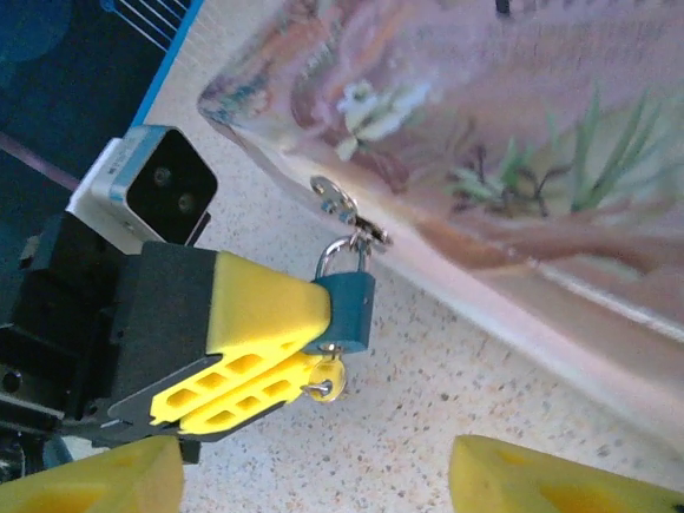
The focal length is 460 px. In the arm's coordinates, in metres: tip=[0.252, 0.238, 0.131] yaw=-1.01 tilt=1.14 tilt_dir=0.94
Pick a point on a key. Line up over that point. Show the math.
Key: pixel (329, 377)
Spot straight below the gripper: (516, 505)
Gap right in the picture ≈ -0.027 m
Gap up in the picture ≈ 0.036 m
Picture right, in the arm's axes = (cos(yaw), sin(yaw)) = (cos(-1.01), sin(-1.01)) = (0.532, -0.847)
Picture up, in the arm's axes = (-sin(yaw), cos(yaw)) = (0.847, 0.532)
Move = gap right × picture right + gap up × picture up = -0.027 × (0.532, -0.847) + 0.036 × (0.847, 0.532) = (0.016, 0.042) m
Target = tip + move = (0.252, 0.238) + (0.016, 0.042) = (0.268, 0.280) m
Distance to move = √(0.016² + 0.042²) = 0.045 m
Lined up already (within 0.02 m)? 0.045 ≥ 0.02, so no
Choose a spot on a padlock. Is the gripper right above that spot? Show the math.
Padlock: pixel (350, 311)
Spot straight below the gripper: (516, 505)
Gap right in the picture ≈ -0.009 m
Gap up in the picture ≈ 0.049 m
Picture right, in the arm's axes = (cos(yaw), sin(yaw)) = (cos(-1.01), sin(-1.01)) = (0.532, -0.847)
Picture up, in the arm's axes = (-sin(yaw), cos(yaw)) = (0.847, 0.532)
Move = gap right × picture right + gap up × picture up = -0.009 × (0.532, -0.847) + 0.049 × (0.847, 0.532) = (0.037, 0.034) m
Target = tip + move = (0.252, 0.238) + (0.037, 0.034) = (0.289, 0.272) m
Distance to move = √(0.037² + 0.034²) = 0.050 m
Lined up (within 0.02 m)? 0.050 ≥ 0.02, so no
